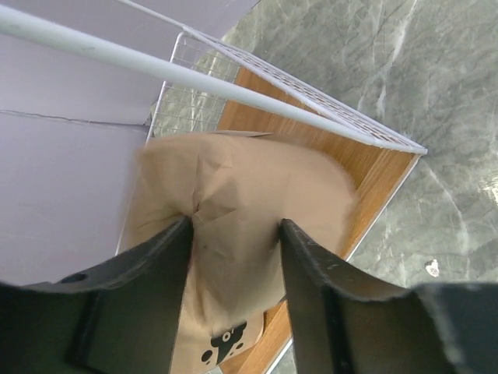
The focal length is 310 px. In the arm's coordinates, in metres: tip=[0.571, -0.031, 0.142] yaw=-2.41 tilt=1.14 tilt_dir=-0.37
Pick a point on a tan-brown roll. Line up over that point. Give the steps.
Tan-brown roll: at (241, 187)
Spot straight below the gripper: (235, 225)
Gap right in the image ≈ 0.015 m
Gap up in the image ≈ 0.018 m
Image right, in the arm's axes = (cos(yaw), sin(yaw)) = (cos(-2.41), sin(-2.41)) = (-0.744, -0.668)
Image up, in the arm's axes = (-sin(yaw), cos(yaw)) = (0.668, -0.744)
Move = gap right * image right + gap up * image up = 0.015 * (-0.744, -0.668) + 0.018 * (0.668, -0.744) = (0.001, -0.023) m
Target = tip + move = (0.571, -0.031) + (0.001, -0.023) = (0.572, -0.054) m
Distance to move = sqrt(0.001^2 + (-0.023)^2) = 0.023 m
Lined up to begin with (within 0.02 m)? 0.023 >= 0.02, so no
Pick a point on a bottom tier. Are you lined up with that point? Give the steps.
Bottom tier: at (381, 175)
Spot straight below the gripper: (235, 225)
Gap right in the image ≈ 0.029 m
Gap up in the image ≈ 0.032 m
Image right, in the arm's axes = (cos(yaw), sin(yaw)) = (cos(-2.41), sin(-2.41)) = (-0.744, -0.668)
Image up, in the arm's axes = (-sin(yaw), cos(yaw)) = (0.668, -0.744)
Move = gap right * image right + gap up * image up = 0.029 * (-0.744, -0.668) + 0.032 * (0.668, -0.744) = (0.000, -0.043) m
Target = tip + move = (0.571, -0.031) + (0.000, -0.043) = (0.571, -0.074) m
Distance to move = sqrt(0.000^2 + (-0.043)^2) = 0.043 m
Lined up (within 0.02 m)? 0.043 >= 0.02, so no
